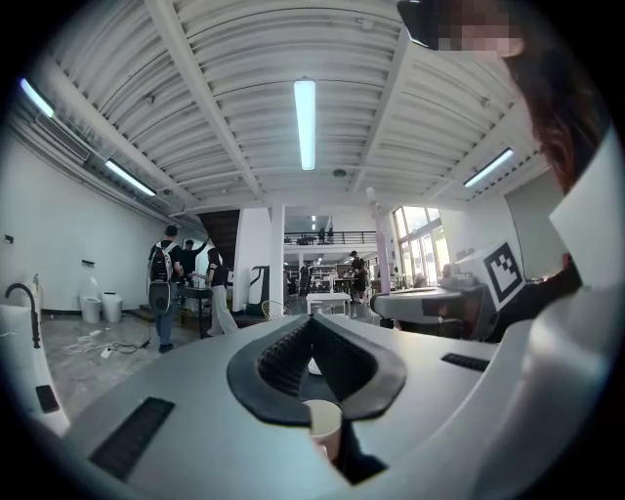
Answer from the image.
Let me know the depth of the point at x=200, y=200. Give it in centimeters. 296.5 centimeters
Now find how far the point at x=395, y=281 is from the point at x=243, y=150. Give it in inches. 244.0 inches
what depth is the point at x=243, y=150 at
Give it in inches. 73.9 inches
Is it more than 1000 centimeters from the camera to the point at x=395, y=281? no
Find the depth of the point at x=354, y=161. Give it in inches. 85.3 inches
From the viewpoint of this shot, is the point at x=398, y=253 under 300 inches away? yes
